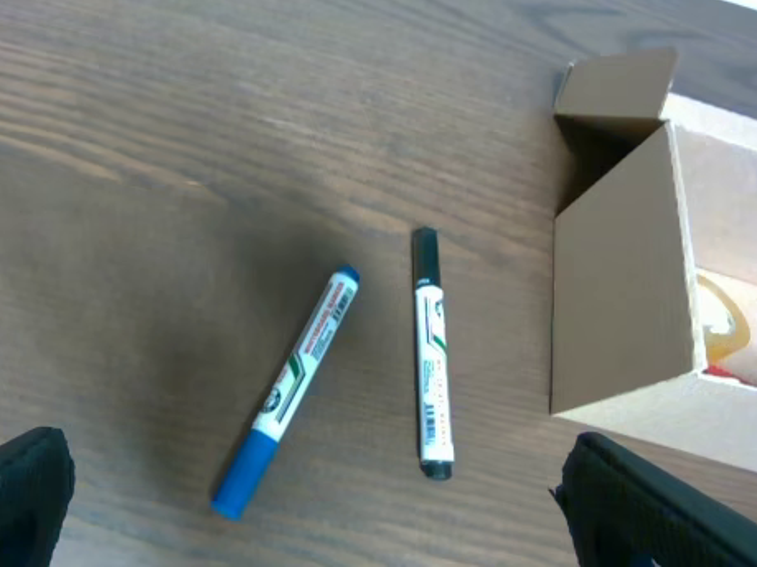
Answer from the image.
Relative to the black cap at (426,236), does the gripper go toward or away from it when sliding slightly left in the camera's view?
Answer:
away from
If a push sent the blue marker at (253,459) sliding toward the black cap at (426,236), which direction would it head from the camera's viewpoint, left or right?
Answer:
right
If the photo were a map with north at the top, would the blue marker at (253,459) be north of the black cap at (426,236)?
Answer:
no
